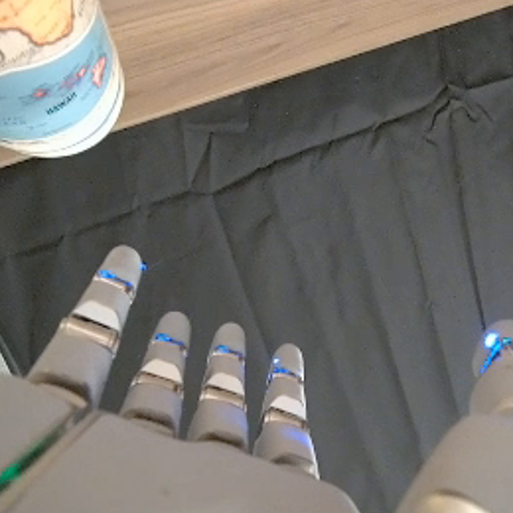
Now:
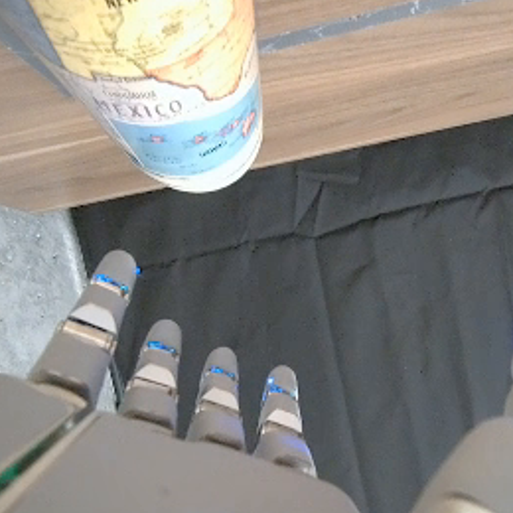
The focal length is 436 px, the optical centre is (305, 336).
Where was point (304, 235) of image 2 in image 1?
[201, 192]
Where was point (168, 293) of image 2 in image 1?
[60, 274]
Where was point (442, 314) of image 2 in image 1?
[350, 254]
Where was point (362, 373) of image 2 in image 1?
[281, 325]
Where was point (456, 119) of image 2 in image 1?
[336, 52]
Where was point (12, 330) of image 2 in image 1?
out of view
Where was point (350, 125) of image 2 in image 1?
[227, 67]
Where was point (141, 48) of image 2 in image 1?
out of view
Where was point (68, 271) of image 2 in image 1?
out of view
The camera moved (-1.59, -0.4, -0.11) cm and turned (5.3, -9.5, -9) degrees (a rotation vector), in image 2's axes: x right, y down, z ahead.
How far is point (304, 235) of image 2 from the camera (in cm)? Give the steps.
In image 1: (201, 192)
Lens distortion: small, but non-square pixels can throw off triangulation
Estimated depth ≈ 68.7 cm
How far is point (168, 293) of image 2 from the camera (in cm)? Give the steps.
In image 1: (60, 274)
Lens distortion: small
With the camera's turn undone = (60, 274) rotated by (-5.3, 9.5, 9) degrees = (158, 289)
Parallax in x = 158 - 168 = -10 px
Pixels from centre = 158 - 305 = -147 px
Depth = (focal length × move right - pixels from centre × move ahead) / parallax = (436 × (-1.59) - (-147) × (-0.11)) / (-10) = (-693.24 - 16.17) / (-10) = -709.41 / (-10) = 70.9 cm
